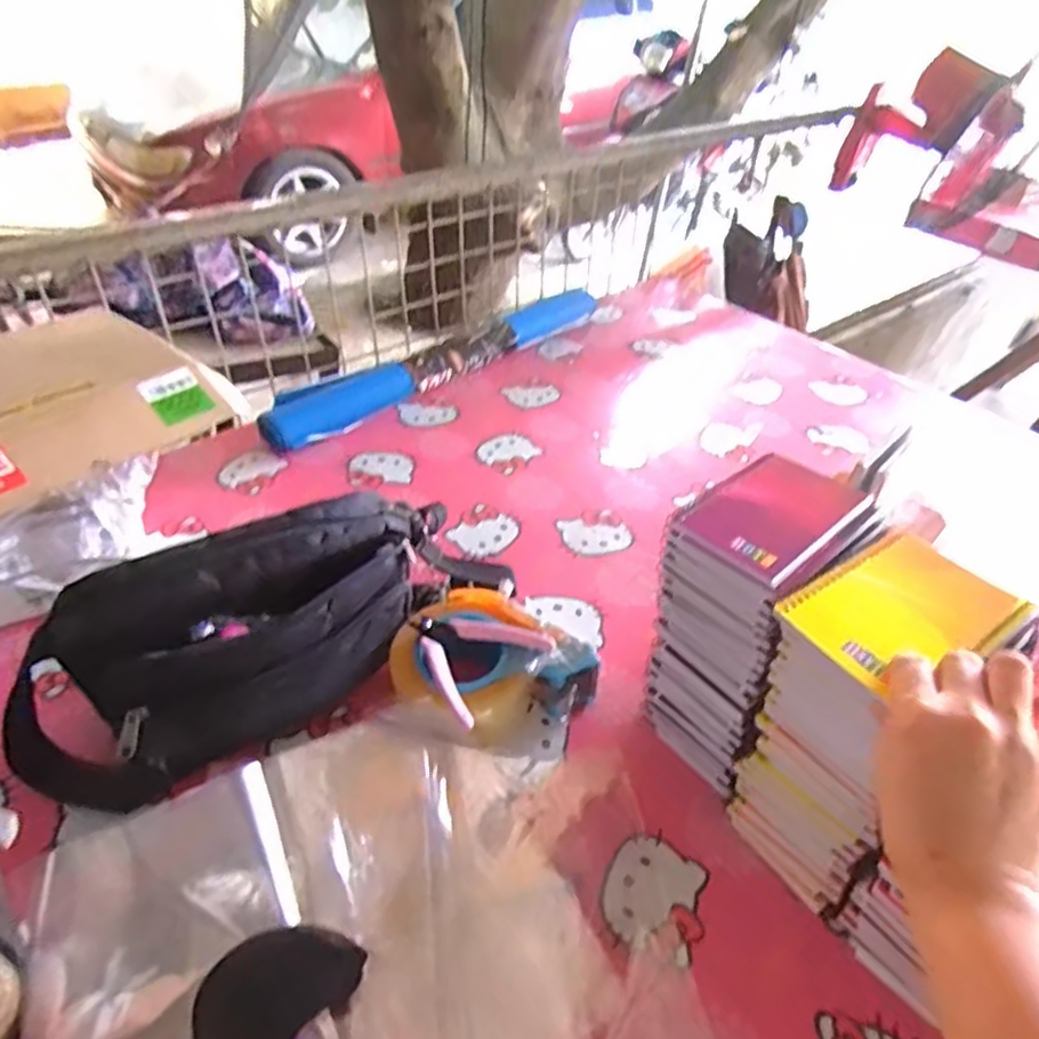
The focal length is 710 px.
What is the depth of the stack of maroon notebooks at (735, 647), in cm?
56.1
